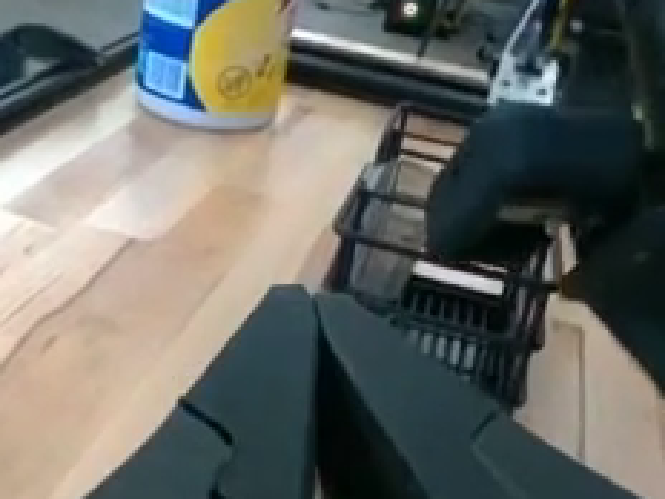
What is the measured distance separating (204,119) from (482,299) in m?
0.353

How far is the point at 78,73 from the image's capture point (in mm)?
658

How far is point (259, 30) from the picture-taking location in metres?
0.640

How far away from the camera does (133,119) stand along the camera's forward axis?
621 mm

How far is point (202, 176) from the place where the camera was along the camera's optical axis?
557 mm

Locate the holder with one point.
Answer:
(454, 256)

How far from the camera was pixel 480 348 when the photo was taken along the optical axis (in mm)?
343

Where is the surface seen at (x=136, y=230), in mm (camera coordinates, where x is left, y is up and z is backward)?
(104, 10, -484)

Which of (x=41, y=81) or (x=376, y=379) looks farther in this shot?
(x=41, y=81)

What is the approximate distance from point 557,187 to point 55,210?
11.89 inches

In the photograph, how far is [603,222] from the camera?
0.274 meters

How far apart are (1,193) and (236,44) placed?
8.59 inches

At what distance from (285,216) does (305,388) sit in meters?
0.459

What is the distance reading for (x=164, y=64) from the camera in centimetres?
64.7

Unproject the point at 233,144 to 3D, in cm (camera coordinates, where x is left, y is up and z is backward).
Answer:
(6.9, 7.2, -63.3)

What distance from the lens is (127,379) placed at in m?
0.384

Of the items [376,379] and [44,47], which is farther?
[44,47]

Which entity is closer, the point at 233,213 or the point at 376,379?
the point at 376,379
